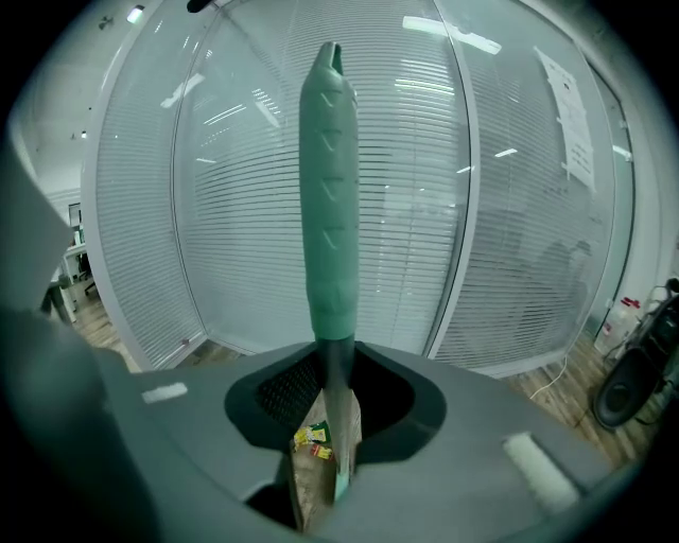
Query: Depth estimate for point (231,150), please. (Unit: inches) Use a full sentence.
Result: The camera is separated from point (231,150) by 18.9 inches.
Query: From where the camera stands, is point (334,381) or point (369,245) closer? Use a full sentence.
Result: Weighing point (334,381) against point (369,245) for camera distance, the nearer is point (334,381).
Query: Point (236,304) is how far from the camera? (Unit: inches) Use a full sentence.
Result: The camera is separated from point (236,304) by 27.3 inches.
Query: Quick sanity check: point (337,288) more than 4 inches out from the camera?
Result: no
